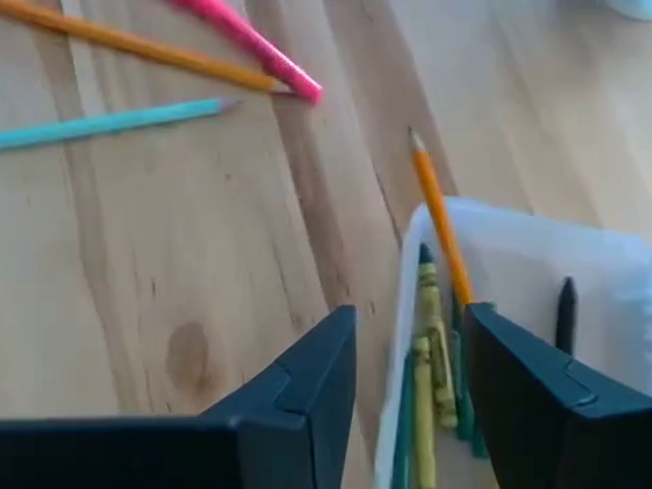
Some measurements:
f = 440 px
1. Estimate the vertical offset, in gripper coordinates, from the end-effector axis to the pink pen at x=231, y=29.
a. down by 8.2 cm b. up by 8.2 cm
b. up by 8.2 cm
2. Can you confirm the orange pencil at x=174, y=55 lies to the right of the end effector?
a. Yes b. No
b. No
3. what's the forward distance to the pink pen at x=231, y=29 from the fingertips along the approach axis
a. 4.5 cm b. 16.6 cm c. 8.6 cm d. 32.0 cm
b. 16.6 cm
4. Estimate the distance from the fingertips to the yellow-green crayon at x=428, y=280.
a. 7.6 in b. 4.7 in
b. 4.7 in
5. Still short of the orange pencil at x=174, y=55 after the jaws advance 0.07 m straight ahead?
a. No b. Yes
b. Yes
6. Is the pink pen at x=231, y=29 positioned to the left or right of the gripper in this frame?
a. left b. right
a. left
